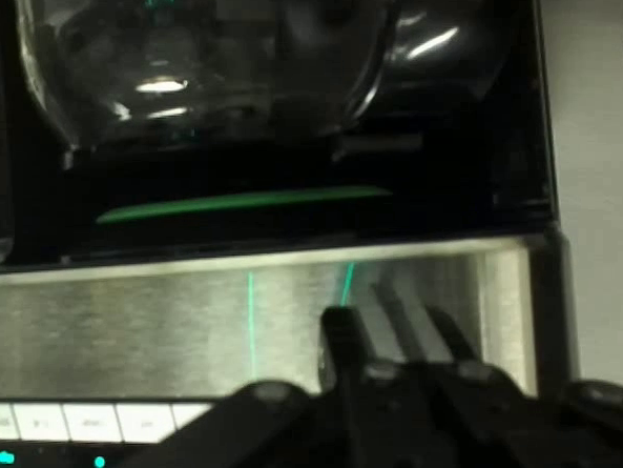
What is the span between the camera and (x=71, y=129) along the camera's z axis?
24.2 cm

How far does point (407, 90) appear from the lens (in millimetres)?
164

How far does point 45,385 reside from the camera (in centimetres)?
19.9

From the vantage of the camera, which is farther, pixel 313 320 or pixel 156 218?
pixel 156 218

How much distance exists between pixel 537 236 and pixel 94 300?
110 millimetres

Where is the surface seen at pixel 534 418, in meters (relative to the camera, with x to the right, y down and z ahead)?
(0.034, 0.028, 0.120)

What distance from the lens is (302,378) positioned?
0.178 m

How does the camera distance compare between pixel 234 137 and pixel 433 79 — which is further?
pixel 234 137

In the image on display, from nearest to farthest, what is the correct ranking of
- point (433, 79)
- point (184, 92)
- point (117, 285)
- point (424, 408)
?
point (424, 408) → point (433, 79) → point (117, 285) → point (184, 92)

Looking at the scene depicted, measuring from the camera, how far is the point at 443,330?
0.170 metres

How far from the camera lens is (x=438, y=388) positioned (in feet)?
0.441

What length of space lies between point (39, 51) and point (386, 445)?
0.186 meters

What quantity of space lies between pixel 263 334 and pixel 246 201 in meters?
0.053

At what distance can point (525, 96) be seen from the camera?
0.203 m

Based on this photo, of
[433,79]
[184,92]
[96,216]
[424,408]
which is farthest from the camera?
[96,216]

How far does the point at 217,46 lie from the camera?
0.219 metres

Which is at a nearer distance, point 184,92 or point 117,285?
point 117,285

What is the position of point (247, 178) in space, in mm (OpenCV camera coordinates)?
(-19, -17, 230)

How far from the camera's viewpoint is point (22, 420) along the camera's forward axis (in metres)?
0.199

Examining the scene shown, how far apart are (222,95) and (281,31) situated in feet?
0.106

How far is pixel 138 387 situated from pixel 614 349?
1.224 feet

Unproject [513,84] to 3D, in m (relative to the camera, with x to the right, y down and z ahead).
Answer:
(0.051, -0.038, 0.204)

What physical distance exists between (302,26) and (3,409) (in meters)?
0.127
